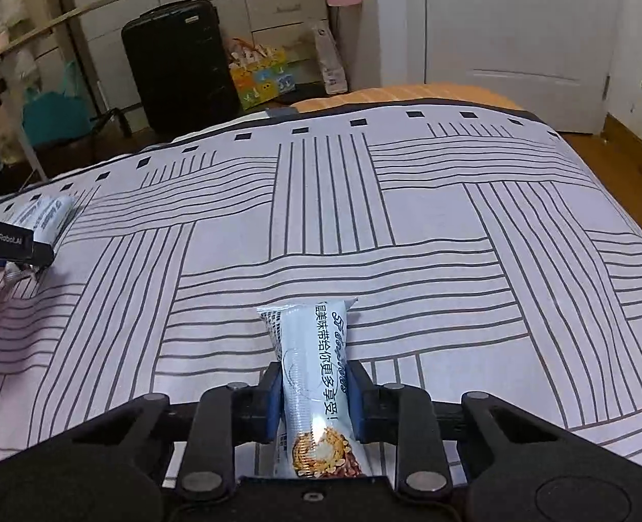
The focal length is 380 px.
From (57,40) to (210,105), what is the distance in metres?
0.838

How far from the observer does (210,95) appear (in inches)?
54.13

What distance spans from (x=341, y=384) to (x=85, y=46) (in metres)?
1.721

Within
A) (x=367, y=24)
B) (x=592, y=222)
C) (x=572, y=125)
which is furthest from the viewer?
(x=572, y=125)

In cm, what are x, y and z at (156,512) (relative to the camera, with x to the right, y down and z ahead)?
(-2.5, 3.7, 4.4)

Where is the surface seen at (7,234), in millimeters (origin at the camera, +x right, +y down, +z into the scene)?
(-196, -20, 179)

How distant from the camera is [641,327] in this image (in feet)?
0.523

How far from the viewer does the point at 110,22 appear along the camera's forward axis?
3.839 feet

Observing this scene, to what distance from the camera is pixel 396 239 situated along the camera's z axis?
0.736 ft

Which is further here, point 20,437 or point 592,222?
point 592,222

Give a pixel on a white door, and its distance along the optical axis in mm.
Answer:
(513, 17), 936 mm

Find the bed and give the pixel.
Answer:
(421, 237)

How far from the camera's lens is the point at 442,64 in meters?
1.064

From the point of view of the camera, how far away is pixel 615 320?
0.165m

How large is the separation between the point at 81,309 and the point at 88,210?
5.32 inches

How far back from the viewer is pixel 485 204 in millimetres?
238

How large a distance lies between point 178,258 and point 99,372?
0.091 metres

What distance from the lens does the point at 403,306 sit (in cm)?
19.0

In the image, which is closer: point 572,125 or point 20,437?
point 20,437
